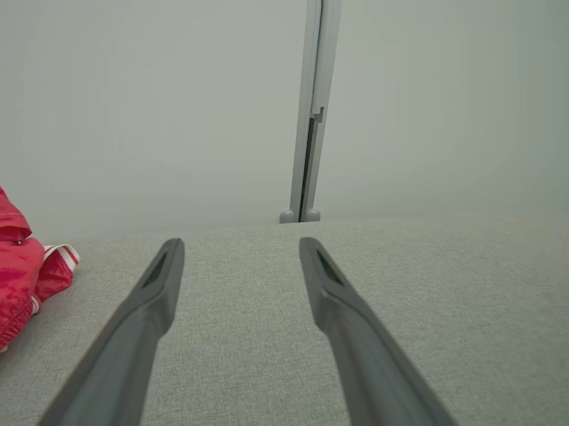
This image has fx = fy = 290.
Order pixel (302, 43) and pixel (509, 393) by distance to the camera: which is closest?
pixel (509, 393)
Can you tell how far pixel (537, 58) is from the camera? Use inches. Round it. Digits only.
31
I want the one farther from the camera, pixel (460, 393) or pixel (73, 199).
pixel (73, 199)
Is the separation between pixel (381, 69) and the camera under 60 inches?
yep
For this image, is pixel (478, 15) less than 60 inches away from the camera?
yep
